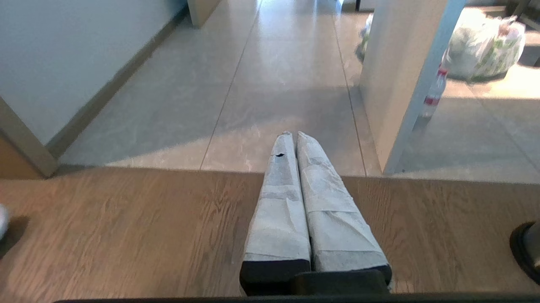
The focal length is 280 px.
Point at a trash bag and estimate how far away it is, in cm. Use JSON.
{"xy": [486, 44], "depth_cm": 131.1}
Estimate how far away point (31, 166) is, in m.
0.97
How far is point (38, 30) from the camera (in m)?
1.01
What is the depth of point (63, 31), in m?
1.11
